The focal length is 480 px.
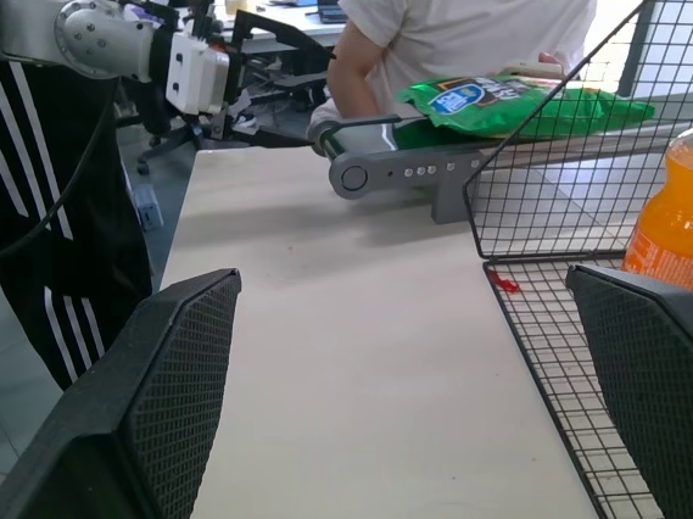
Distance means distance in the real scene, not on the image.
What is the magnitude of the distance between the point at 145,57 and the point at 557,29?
0.79m

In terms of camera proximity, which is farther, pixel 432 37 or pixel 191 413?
pixel 432 37

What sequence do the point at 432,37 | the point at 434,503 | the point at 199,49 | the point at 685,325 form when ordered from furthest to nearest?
the point at 432,37 → the point at 199,49 → the point at 434,503 → the point at 685,325

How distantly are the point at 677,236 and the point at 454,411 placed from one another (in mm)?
174

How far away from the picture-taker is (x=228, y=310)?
0.303ft

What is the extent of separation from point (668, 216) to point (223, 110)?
1.069 feet

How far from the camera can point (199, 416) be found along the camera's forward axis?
0.08 metres

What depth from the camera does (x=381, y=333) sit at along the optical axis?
33.2cm

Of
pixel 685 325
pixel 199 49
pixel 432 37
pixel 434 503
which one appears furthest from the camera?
pixel 432 37

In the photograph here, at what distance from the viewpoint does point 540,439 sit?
25.7cm

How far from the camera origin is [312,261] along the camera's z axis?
0.41 meters

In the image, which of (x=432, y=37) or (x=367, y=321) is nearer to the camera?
(x=367, y=321)

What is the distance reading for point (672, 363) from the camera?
6.8cm

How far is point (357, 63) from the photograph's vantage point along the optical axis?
87.1 centimetres

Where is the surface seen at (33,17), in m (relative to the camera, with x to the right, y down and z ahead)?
(-0.222, -0.171, 0.345)

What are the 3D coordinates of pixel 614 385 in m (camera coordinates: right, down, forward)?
(0.047, 0.022, 0.083)

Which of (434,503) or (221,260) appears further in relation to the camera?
(221,260)

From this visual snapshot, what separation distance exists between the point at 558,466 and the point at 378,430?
9.4cm

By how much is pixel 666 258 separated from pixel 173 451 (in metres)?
0.33

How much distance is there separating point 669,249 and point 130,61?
0.40 metres

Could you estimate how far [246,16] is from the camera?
0.38m

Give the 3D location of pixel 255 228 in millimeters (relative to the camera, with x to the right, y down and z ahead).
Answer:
(-87, -30, 466)

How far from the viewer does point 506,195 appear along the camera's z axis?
0.49 meters
